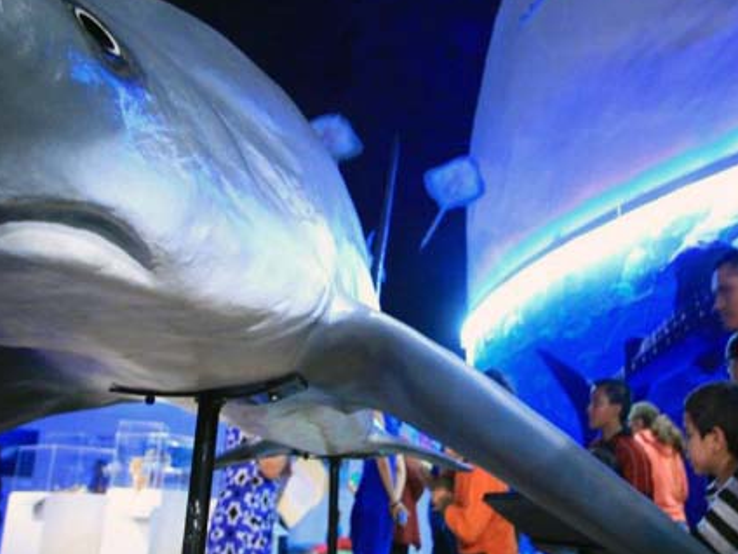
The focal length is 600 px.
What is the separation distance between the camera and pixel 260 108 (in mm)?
1196

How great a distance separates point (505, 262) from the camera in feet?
38.2

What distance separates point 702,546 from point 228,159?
1103 millimetres

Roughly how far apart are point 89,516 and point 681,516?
4538 millimetres

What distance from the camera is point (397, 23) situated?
583cm

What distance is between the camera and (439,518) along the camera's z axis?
12.9ft

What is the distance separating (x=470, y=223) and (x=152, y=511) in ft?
26.0

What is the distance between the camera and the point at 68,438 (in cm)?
976

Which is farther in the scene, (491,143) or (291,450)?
(491,143)

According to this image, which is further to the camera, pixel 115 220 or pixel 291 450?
pixel 291 450

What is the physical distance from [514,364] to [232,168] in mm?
13412

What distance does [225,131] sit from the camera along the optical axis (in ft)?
2.88

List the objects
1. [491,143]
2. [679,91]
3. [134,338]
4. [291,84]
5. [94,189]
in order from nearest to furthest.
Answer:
[94,189] < [134,338] < [291,84] < [679,91] < [491,143]

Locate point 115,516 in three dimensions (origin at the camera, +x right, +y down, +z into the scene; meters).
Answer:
(-1.98, 1.89, 4.98)

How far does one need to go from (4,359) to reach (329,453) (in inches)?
57.4

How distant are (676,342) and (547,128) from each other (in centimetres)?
423

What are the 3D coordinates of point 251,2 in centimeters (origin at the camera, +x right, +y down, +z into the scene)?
(-92, -221, 480)

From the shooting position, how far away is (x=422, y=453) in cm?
256

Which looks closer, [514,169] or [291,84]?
[291,84]

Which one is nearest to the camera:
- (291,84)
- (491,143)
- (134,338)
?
(134,338)

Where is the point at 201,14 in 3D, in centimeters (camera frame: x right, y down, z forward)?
(-130, -207, 475)

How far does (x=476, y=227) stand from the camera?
37.5ft

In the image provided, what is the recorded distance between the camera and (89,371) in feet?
3.68
